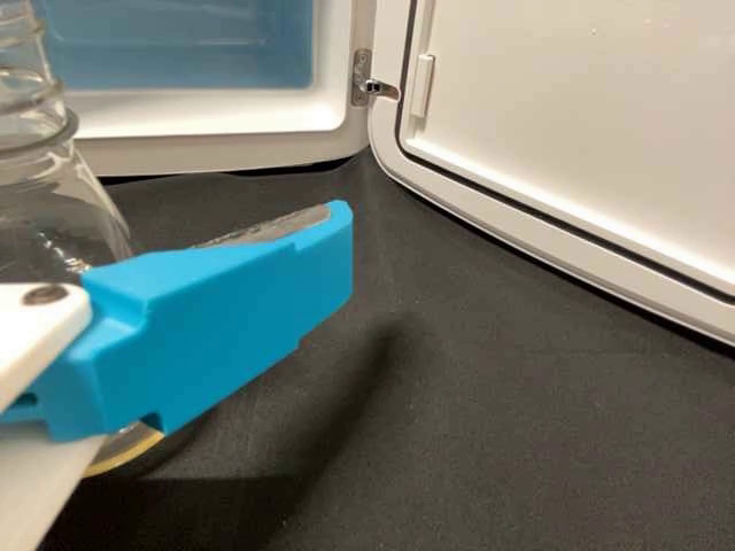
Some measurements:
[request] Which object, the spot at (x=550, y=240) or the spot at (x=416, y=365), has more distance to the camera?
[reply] the spot at (x=550, y=240)
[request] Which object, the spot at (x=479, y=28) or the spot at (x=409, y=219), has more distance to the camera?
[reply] the spot at (x=409, y=219)
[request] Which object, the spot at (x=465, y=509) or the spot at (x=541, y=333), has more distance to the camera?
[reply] the spot at (x=541, y=333)
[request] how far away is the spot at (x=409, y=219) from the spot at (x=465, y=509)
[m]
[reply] 0.178m
